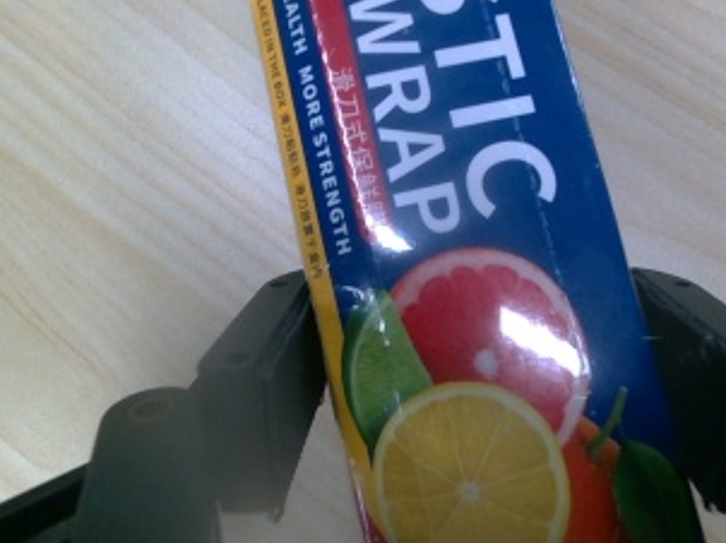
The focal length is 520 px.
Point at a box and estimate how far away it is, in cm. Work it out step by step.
Pixel: (474, 299)
Edges: (315, 309), (619, 237)
Apparent size = √((619 − 315)² + (309 − 237)²) = 312 px
True size ≈ 4.2 cm
Distance = focal length × true size / apparent size = 520 × 4.2 / 312 = 7.0 cm
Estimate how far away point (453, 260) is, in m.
0.077
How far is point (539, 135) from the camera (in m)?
0.078
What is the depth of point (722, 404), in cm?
6.8
